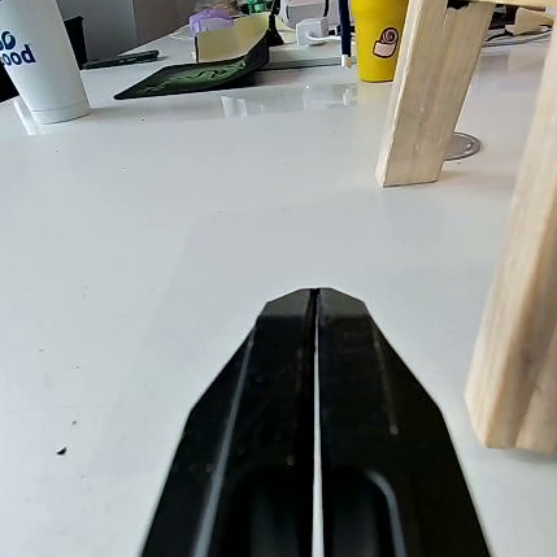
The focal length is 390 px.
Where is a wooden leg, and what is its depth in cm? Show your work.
Pixel: (442, 37)
Edges: (401, 55), (475, 69)
Span in the image = √((475 - 401)² + (69 - 55)²) = 75 px
True span ≈ 3.8 cm
Depth = focal length · true span / span in the image = 390 · 3.8 / 75 = 19.8 cm
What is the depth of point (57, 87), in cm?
46.9
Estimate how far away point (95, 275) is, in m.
0.20
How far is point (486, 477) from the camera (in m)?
0.10
